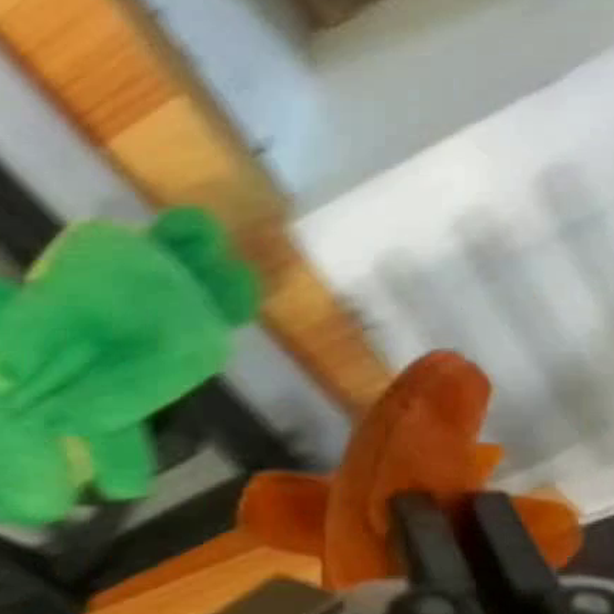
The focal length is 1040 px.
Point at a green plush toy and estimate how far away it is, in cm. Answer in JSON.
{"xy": [88, 344], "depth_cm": 18.3}
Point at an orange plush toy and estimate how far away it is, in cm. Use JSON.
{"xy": [442, 469], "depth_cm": 16.9}
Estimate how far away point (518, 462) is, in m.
0.256
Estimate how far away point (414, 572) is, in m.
0.138
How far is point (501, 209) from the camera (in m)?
0.208
